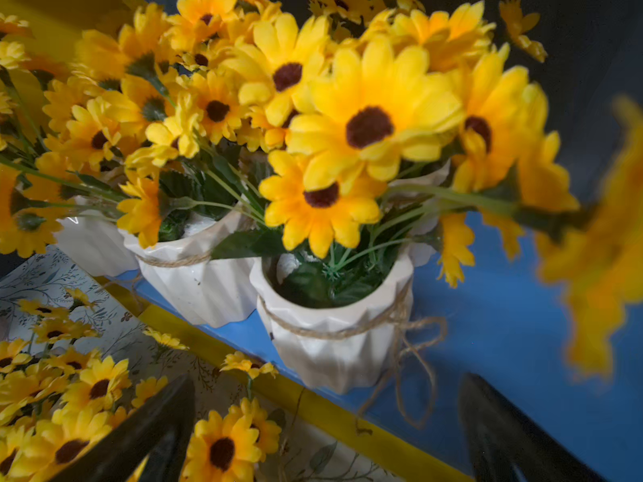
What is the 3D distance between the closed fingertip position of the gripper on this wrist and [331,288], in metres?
0.046

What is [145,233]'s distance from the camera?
11.8 cm

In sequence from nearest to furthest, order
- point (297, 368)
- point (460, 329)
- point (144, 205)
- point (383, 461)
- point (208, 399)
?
point (144, 205), point (297, 368), point (460, 329), point (383, 461), point (208, 399)

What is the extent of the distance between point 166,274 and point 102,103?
8.9 cm

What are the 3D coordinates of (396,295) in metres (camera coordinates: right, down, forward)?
(0.035, 0.024, 0.126)

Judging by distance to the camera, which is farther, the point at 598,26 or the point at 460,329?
the point at 598,26

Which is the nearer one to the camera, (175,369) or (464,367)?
(464,367)

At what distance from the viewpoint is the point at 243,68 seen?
9.4cm

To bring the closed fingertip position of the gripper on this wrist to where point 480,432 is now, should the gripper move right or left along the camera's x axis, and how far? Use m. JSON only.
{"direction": "right", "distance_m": 0.046}

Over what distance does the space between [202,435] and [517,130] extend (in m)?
0.180

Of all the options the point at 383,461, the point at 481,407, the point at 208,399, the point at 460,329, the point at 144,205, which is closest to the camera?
the point at 481,407

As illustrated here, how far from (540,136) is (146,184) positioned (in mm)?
143

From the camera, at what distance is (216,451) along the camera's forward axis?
142 millimetres

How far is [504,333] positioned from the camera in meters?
0.179

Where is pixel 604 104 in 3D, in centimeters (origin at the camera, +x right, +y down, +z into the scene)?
(34.6, -15.5, 31.5)

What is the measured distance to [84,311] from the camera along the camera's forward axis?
0.413m

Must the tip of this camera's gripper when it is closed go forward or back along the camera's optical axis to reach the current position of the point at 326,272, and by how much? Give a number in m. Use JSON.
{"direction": "forward", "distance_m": 0.041}

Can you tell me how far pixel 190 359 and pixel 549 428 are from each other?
0.351 m

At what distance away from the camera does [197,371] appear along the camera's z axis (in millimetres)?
333

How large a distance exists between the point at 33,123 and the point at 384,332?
10.06 inches

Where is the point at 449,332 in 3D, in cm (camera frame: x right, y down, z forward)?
(8.8, 5.9, 18.3)

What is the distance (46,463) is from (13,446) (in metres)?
0.056

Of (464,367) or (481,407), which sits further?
(464,367)

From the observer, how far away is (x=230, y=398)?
1.012ft

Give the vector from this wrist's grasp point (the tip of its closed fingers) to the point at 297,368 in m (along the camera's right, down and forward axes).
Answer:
(-0.018, 0.021, 0.064)

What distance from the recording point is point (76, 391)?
17.6cm

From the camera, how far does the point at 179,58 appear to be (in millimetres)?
135
